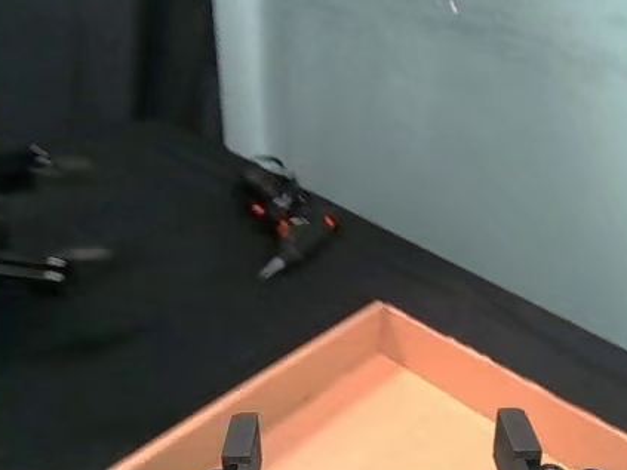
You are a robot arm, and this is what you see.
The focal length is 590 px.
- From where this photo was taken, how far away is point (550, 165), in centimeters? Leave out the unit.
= 71.9
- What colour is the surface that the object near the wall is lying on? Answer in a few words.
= Black or very dark
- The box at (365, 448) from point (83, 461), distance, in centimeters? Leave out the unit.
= 15.6
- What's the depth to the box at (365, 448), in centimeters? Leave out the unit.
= 33.7
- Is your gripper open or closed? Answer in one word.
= Open
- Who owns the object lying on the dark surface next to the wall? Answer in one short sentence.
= I can't tell who owns it from the photo.
